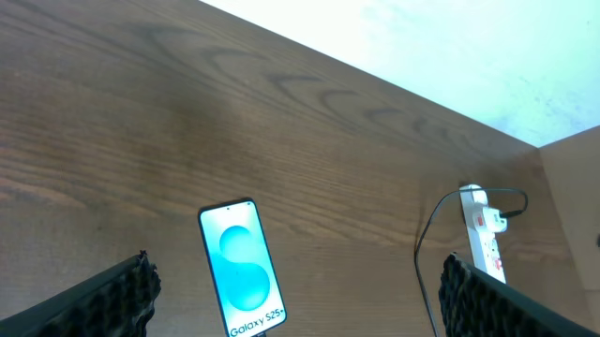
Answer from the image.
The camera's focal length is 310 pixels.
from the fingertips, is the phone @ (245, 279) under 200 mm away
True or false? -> false
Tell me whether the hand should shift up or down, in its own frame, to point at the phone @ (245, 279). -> down
